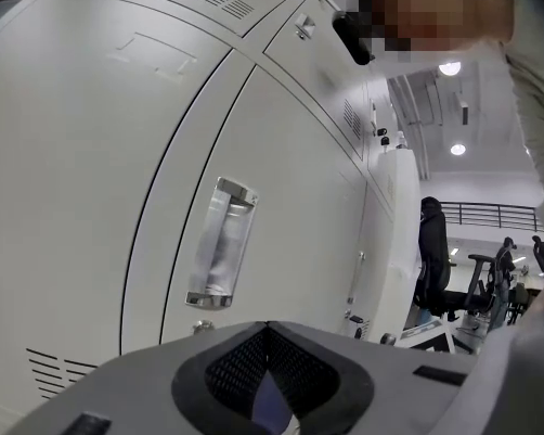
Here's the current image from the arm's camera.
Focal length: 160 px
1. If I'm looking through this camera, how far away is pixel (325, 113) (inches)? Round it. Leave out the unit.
9
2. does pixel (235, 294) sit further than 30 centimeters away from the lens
no
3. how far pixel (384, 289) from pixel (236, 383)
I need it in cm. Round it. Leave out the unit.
58
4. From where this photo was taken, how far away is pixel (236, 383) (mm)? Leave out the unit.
59
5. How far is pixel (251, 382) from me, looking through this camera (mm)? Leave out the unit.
70
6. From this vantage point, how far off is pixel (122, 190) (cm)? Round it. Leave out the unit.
9
